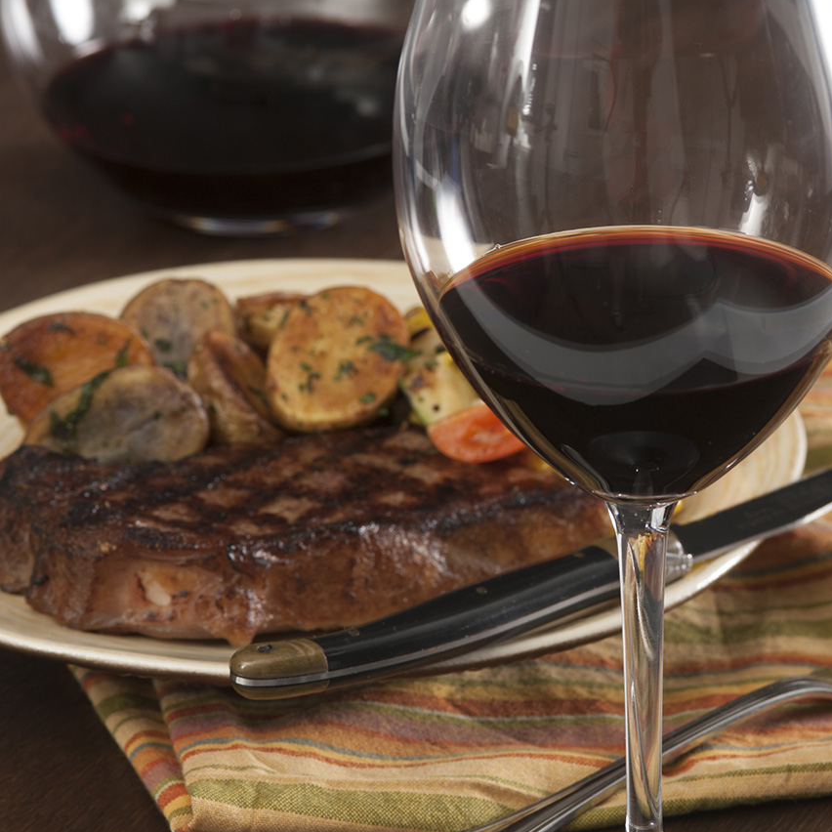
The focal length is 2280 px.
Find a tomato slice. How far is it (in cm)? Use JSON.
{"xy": [474, 436], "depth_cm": 60.5}
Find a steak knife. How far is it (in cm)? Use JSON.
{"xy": [563, 584], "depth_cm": 54.9}
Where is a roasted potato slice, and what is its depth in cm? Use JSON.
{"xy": [125, 418], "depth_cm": 60.1}
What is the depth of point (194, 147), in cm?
75.7
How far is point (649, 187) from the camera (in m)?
0.437
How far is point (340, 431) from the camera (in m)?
0.625
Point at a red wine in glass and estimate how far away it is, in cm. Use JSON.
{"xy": [644, 347], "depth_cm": 44.7}
